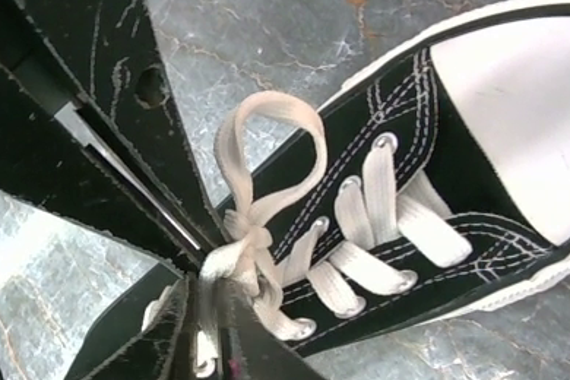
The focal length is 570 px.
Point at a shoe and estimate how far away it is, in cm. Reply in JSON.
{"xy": [507, 141], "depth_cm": 15.5}
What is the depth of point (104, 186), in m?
0.121
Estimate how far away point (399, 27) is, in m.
0.216
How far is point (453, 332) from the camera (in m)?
0.208
